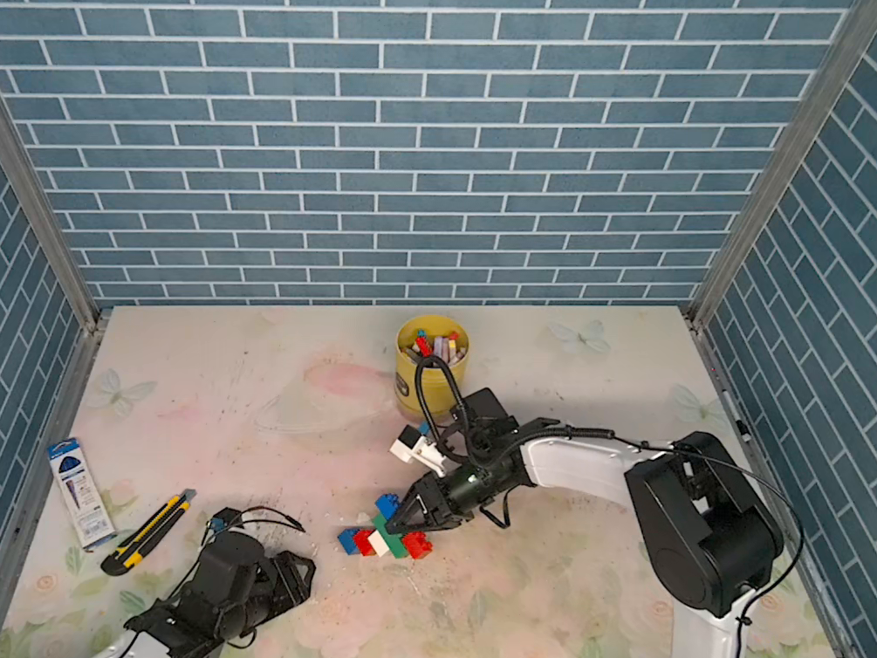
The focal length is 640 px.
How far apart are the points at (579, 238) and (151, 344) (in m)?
0.80
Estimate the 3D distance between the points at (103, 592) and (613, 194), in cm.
99.9
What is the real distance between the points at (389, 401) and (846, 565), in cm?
70.4
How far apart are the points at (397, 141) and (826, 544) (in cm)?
87.7
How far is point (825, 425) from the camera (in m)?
0.94
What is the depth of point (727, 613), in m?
0.55
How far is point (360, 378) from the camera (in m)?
1.14
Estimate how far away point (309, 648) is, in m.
0.84
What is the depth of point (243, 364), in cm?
115.5
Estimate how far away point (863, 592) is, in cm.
87.4
